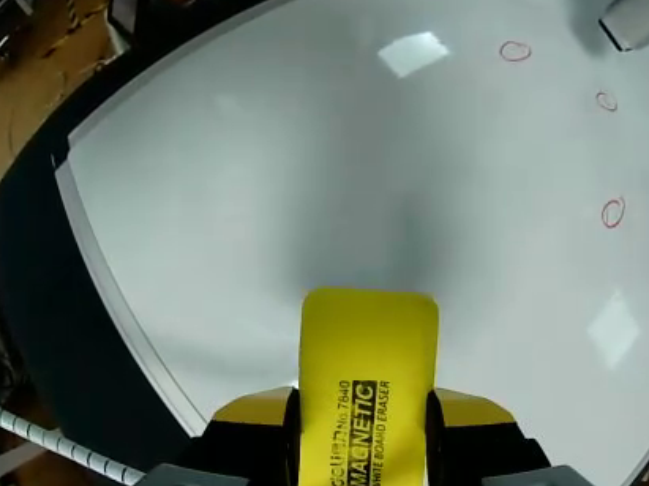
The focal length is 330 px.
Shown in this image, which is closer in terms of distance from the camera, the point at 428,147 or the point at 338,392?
the point at 338,392

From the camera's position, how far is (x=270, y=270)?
7.69 inches

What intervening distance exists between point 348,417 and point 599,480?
0.301m

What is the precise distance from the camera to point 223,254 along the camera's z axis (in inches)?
7.74

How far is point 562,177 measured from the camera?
0.204m

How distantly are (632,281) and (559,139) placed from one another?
141mm

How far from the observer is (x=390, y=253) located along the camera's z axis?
0.644 feet

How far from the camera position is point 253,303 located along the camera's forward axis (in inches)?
7.58

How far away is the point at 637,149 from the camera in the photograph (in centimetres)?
21.0

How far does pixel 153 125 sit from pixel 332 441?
228 millimetres

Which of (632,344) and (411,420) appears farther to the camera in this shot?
(632,344)

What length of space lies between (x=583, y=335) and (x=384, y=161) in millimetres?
197

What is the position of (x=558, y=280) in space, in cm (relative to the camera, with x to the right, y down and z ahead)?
(16.5, 2.6, 19.3)

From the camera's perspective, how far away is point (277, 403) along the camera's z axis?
3.44 inches

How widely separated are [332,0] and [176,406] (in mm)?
326

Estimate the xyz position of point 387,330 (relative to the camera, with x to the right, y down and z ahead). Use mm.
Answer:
(19, 27, 99)

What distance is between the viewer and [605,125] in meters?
0.213

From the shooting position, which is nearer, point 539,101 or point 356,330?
point 356,330

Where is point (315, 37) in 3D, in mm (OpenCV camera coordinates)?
(-11, -157, 220)

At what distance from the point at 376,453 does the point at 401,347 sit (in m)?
0.036

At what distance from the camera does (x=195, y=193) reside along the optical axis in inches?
7.97
